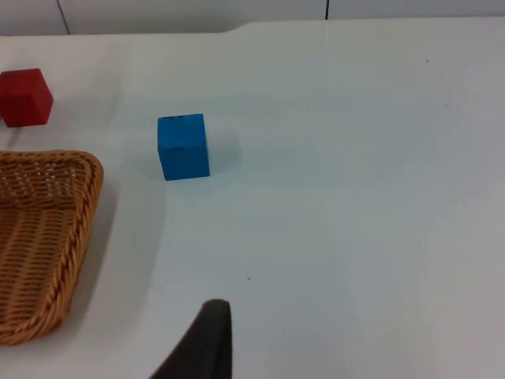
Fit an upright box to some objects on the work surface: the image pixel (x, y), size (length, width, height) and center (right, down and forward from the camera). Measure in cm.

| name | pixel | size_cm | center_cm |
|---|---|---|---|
| blue cube | [182, 146] | [4.9, 4.7, 5.0] | [-7.3, -4.3, 52.4] |

